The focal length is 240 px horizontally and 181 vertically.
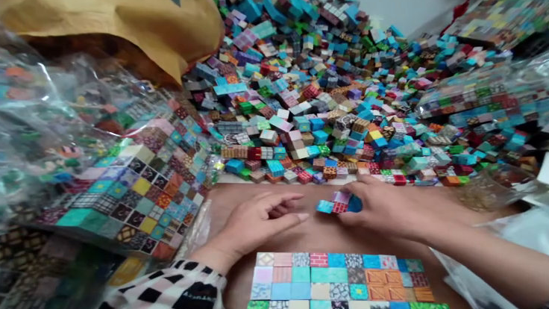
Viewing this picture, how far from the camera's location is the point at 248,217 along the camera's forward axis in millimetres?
280

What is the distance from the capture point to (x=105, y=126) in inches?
13.10

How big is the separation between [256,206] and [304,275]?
0.12m

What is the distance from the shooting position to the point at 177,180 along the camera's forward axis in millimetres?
321

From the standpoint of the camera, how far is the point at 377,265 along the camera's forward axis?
0.780 feet

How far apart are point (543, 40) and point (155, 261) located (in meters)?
1.10

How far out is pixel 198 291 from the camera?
0.21 m

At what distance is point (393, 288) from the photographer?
217 millimetres

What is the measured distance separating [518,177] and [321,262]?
438mm

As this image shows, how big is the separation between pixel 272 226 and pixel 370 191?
130mm

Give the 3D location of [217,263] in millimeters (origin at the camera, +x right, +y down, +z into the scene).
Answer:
(-59, 152, 241)

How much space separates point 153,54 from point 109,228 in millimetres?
259

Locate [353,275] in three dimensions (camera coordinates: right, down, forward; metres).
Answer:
(0.086, 0.176, 0.231)

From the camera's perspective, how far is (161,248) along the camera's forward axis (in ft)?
0.93

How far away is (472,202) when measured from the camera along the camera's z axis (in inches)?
13.43

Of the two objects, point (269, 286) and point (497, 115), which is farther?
point (497, 115)

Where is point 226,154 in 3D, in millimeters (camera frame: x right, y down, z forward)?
(-73, 2, 391)

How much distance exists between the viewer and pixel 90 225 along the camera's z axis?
21.0cm

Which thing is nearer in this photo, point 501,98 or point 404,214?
point 404,214

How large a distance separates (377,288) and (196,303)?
0.18m
